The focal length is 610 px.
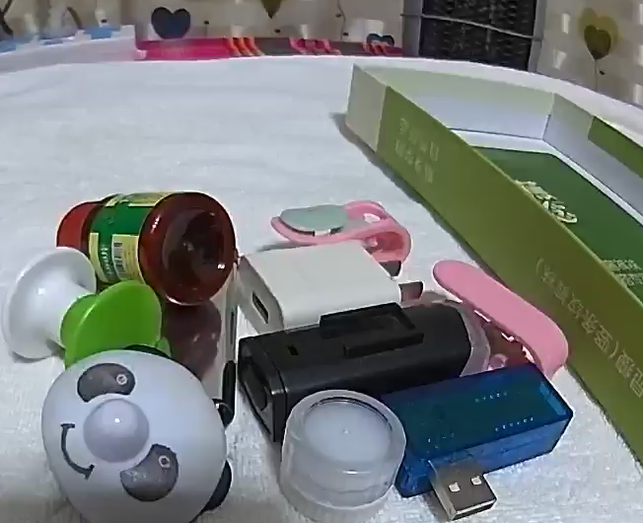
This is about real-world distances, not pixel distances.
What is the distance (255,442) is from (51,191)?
0.160m

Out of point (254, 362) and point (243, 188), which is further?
point (243, 188)

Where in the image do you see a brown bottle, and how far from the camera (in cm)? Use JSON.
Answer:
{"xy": [154, 243], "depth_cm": 15.2}

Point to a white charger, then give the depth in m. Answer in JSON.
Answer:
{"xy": [312, 288], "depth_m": 0.171}

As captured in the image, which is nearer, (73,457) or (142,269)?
(73,457)

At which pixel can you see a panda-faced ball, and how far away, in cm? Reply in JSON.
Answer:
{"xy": [135, 443], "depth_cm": 11.7}

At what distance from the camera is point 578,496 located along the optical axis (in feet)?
0.466

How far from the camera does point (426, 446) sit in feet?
0.438

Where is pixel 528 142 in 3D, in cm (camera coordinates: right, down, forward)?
(13.0, -7.9, 36.3)

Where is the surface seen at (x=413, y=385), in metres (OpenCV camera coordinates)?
(0.024, 0.031, 0.154)

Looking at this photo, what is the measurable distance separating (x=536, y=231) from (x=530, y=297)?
0.077ft

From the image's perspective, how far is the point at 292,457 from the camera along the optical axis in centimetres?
12.6

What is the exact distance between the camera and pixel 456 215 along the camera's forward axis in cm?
24.3

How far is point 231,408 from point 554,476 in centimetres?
8.8

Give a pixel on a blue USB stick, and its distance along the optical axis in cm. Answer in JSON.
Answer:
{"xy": [477, 427], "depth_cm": 14.2}

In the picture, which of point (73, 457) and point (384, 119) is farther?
point (384, 119)

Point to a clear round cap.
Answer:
[341,451]

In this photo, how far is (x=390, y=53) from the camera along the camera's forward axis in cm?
59.5

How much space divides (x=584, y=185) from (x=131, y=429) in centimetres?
29.1

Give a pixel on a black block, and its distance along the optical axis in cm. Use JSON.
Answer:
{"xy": [349, 357], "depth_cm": 14.8}

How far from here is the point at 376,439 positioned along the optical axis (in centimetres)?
12.9

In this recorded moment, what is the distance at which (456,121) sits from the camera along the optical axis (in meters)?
0.347

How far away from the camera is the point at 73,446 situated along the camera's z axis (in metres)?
0.114
